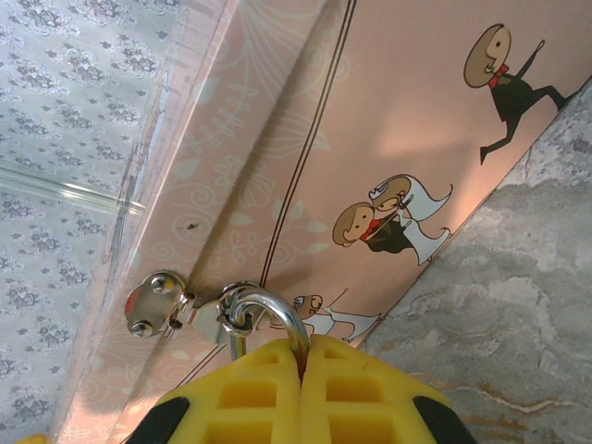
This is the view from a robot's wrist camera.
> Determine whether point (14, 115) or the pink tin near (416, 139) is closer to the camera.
the pink tin near (416, 139)
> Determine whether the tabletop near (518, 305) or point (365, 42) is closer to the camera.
point (365, 42)
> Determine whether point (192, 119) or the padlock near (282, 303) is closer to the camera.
point (192, 119)
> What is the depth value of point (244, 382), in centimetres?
7.2 centimetres
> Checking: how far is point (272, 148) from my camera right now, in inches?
3.0 inches
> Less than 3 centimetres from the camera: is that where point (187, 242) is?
no
